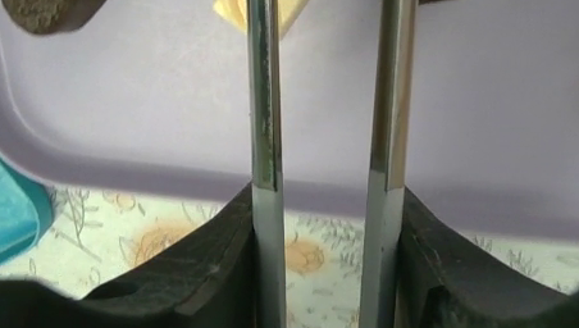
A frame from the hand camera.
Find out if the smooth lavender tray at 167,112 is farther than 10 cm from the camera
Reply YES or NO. YES
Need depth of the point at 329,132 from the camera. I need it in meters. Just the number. 0.208
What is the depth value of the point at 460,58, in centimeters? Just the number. 18.5
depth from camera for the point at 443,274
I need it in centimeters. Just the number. 7.9
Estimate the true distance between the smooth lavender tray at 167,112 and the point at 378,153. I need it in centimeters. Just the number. 13.4
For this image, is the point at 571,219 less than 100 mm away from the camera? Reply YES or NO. NO
